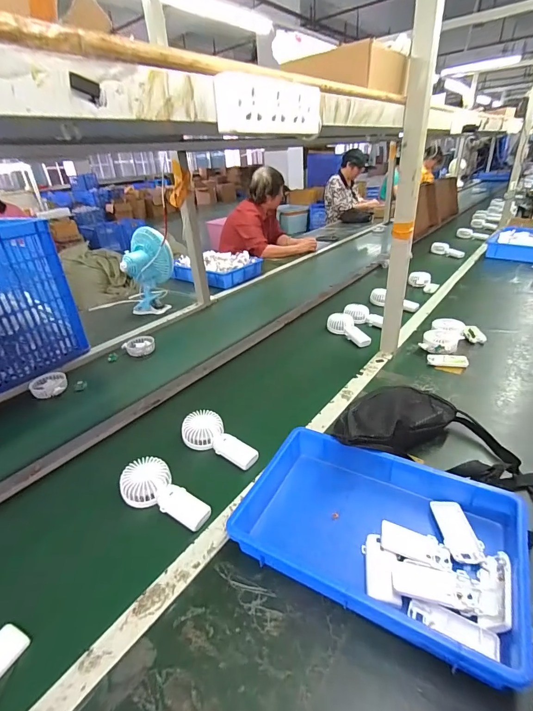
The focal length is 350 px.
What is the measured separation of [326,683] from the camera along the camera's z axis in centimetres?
39.5

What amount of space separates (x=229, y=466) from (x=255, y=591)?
0.251m

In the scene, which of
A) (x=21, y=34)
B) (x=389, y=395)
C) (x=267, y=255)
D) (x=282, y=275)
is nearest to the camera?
(x=21, y=34)

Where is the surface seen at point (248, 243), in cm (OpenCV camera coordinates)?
(-11.9, -74.8, 235.3)

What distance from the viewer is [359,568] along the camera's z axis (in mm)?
494

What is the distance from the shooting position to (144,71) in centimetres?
30.6

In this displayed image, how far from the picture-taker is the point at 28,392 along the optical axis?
100.5cm

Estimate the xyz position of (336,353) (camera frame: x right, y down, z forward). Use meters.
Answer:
(0.227, -0.007, 1.140)

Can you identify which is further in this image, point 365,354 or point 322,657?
point 365,354

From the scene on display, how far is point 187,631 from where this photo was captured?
0.451m

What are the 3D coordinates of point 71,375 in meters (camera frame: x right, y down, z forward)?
(-0.578, 0.060, 1.044)

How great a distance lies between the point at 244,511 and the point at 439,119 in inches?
49.01

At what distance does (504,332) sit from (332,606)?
102.1 centimetres

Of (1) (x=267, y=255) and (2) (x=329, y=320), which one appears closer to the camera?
(2) (x=329, y=320)

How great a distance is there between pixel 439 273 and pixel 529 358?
107.0 cm

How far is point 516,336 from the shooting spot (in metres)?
1.081

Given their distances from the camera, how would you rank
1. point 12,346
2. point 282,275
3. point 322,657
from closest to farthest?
point 322,657 < point 12,346 < point 282,275

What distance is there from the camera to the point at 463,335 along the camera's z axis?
1.070 metres

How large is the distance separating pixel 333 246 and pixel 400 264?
1617 millimetres

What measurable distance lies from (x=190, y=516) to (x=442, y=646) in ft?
1.276

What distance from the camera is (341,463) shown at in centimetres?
65.4

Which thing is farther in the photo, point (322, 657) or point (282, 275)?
point (282, 275)

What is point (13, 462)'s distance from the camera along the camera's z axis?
0.836 metres
